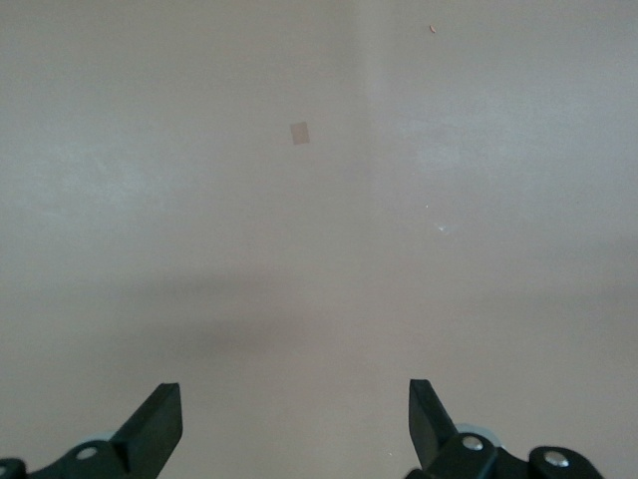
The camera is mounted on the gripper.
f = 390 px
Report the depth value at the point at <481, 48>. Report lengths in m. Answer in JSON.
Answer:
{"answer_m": 0.530}
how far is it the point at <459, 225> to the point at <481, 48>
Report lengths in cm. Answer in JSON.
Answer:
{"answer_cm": 24.6}
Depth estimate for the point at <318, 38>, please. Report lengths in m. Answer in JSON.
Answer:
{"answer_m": 0.534}
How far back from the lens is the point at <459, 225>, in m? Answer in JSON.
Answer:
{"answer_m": 0.560}
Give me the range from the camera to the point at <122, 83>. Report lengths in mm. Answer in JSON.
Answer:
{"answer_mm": 547}
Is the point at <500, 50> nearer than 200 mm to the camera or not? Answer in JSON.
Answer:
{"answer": false}
